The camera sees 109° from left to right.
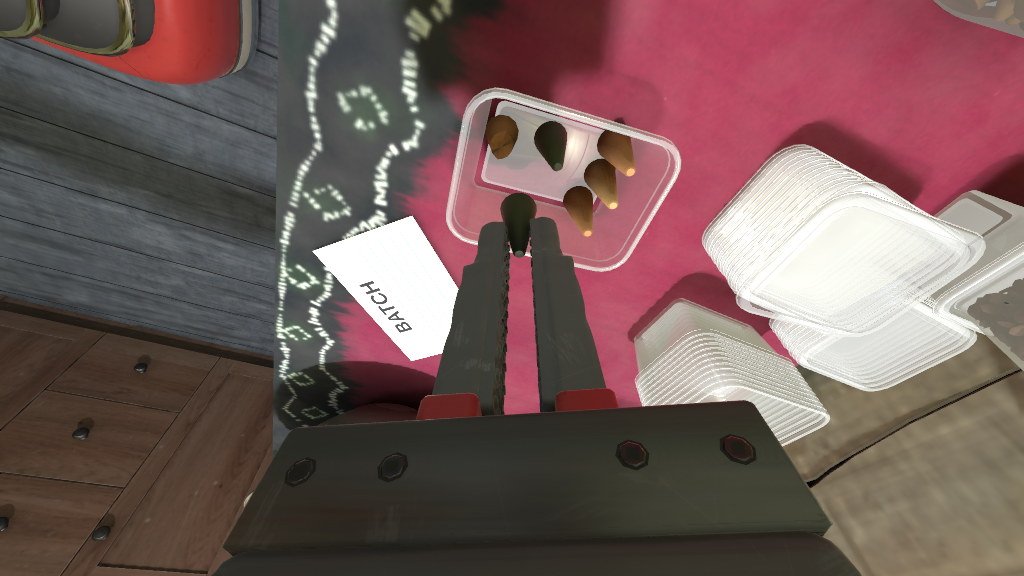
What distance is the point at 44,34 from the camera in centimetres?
56.9

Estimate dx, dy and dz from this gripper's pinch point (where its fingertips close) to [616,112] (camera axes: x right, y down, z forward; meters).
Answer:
(0.051, -0.068, 0.025)

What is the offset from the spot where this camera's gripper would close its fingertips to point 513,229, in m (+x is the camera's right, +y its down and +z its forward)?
(-0.003, -0.002, -0.007)

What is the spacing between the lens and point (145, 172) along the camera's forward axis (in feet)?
3.28

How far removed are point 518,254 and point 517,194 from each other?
0.04 m

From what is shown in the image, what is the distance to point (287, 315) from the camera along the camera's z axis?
28.9 cm

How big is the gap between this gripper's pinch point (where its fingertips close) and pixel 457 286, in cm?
11.5

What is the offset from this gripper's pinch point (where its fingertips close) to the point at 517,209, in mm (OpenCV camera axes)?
(-1, -12, 0)

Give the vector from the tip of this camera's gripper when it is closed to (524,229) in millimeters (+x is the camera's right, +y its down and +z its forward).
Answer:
(2, -2, -7)

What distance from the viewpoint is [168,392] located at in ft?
4.15

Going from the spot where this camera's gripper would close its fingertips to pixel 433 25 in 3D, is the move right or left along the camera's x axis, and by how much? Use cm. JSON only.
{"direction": "left", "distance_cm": 3.9}

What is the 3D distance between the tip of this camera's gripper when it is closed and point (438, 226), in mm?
88

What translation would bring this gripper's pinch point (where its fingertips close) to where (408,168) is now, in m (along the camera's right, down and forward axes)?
(-0.063, -0.045, 0.044)

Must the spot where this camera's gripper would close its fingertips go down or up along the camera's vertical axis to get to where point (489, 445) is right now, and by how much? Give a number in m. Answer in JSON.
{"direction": "down", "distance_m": 0.048}

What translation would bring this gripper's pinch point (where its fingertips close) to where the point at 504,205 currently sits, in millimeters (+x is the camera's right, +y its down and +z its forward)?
(-7, -16, 8)

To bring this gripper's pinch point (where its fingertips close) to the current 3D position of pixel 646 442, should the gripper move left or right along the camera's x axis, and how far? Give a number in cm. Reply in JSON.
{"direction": "right", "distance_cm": 1.7}

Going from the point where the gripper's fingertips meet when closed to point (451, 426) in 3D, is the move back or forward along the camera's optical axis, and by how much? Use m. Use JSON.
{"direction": "back", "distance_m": 0.104}

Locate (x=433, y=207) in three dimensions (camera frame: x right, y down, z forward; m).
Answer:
(-0.049, -0.050, 0.227)
